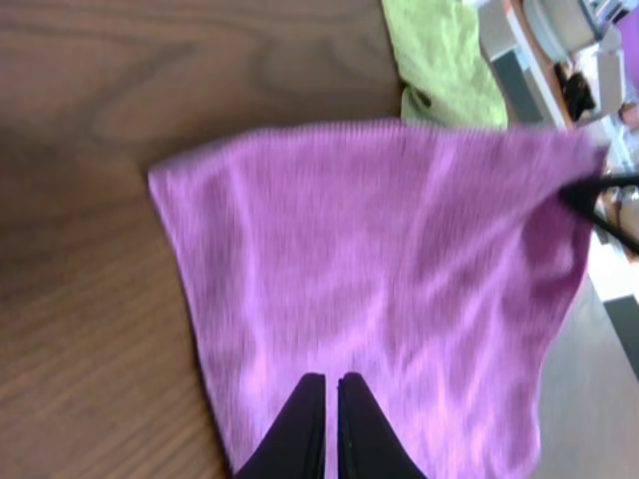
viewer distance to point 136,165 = 8 inches
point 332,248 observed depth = 10 inches
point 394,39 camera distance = 18 inches
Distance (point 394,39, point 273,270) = 13 inches
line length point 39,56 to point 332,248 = 7 inches
